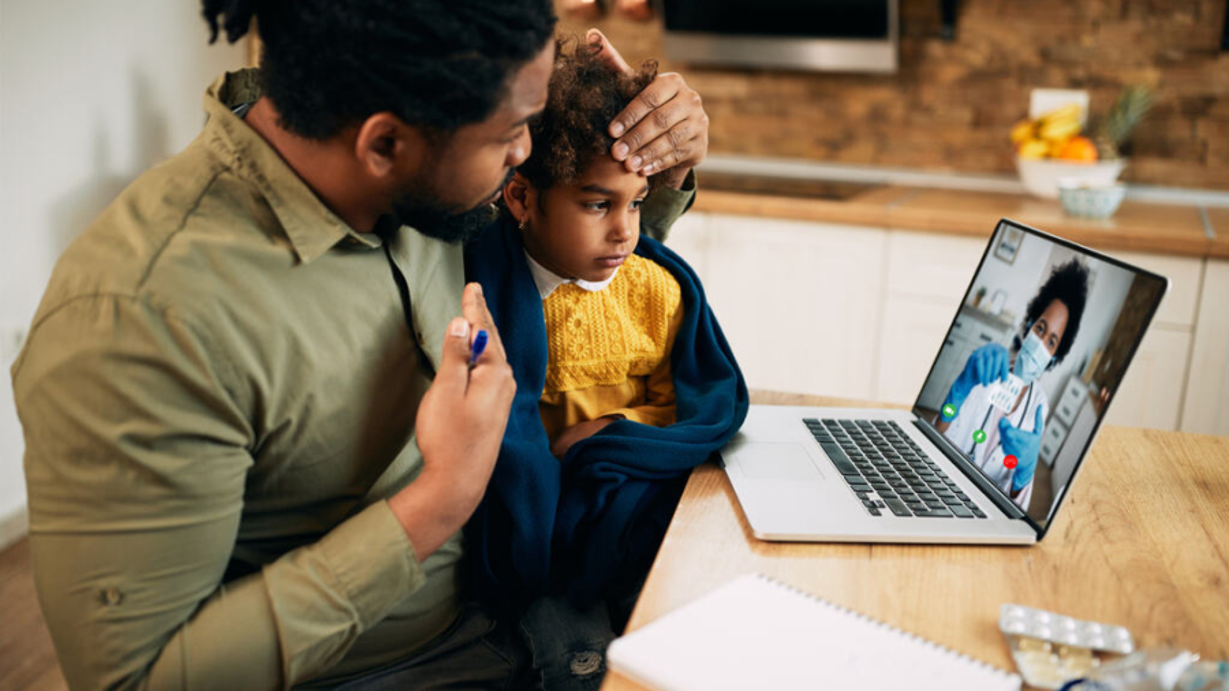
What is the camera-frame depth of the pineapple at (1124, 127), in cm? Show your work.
Edges: (1147, 85), (1099, 158)
Real size across the view ≈ 26.7 cm
Apparent size = √((1147 − 1099)² + (158 − 85)²) = 87 px
Focal length ≈ 970 px
Distance from the camera = focal length × real size ÷ apparent size = 970 × 26.7 ÷ 87 = 297.7 cm
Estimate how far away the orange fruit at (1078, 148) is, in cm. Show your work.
Edges: (1056, 152), (1098, 156)
Real size across the view ≈ 12.7 cm
Apparent size = √((1098 − 1056)² + (156 − 152)²) = 42 px
Distance from the camera = focal length × real size ÷ apparent size = 970 × 12.7 ÷ 42 = 293.3 cm
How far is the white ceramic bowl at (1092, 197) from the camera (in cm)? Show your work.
Edges: (1058, 193), (1124, 198)
Real size across the view ≈ 18.6 cm
Apparent size = √((1124 − 1058)² + (198 − 193)²) = 66 px
Distance from the camera = focal length × real size ÷ apparent size = 970 × 18.6 ÷ 66 = 273.4 cm
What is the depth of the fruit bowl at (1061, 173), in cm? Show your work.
Edges: (1015, 164), (1125, 165)
Real size across the view ≈ 33.5 cm
Apparent size = √((1125 − 1015)² + (165 − 164)²) = 110 px
Distance from the camera = focal length × real size ÷ apparent size = 970 × 33.5 ÷ 110 = 295.4 cm
